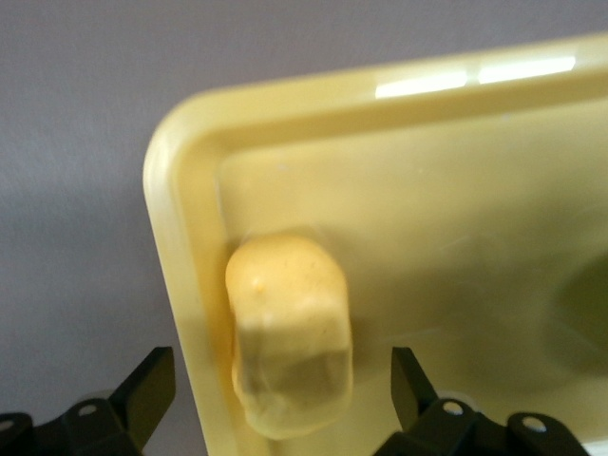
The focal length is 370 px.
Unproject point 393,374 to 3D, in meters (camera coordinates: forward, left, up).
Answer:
(0.147, -0.035, -0.057)

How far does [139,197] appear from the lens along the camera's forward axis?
190 millimetres

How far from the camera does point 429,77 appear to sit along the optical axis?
0.500ft

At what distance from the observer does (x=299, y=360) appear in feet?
0.56

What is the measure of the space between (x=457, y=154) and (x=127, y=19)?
0.17 m

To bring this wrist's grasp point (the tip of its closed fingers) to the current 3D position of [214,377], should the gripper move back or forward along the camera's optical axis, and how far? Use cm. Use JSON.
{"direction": "forward", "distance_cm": 2.6}

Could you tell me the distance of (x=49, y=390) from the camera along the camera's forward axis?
20.9 cm

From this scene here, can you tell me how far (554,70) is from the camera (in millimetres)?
154

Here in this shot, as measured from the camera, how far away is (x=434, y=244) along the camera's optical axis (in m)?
0.20

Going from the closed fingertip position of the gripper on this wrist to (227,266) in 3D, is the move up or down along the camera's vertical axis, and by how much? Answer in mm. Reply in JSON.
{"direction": "up", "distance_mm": 45}

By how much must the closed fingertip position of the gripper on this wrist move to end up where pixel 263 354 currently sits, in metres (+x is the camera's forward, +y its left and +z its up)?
(0.002, 0.009, 0.007)

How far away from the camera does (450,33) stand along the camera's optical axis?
17.4cm

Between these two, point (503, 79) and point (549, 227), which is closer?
point (503, 79)

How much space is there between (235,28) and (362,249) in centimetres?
12.4

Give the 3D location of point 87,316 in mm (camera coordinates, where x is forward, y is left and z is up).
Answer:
(201, 120, -47)

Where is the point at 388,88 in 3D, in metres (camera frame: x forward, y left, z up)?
(0.154, -0.034, 0.060)

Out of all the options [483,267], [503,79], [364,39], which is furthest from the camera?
[483,267]

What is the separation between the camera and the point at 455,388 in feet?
0.70

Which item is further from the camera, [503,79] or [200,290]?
[200,290]

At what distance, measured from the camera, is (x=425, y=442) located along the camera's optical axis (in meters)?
0.09

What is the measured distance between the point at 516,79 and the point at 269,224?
129 mm

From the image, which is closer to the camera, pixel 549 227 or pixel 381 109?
pixel 381 109

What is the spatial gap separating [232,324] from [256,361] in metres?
0.02

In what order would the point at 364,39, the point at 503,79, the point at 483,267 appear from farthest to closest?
1. the point at 483,267
2. the point at 364,39
3. the point at 503,79

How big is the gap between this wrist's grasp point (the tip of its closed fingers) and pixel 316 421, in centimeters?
3.9

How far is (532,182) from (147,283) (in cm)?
21.0

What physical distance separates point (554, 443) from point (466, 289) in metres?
0.12
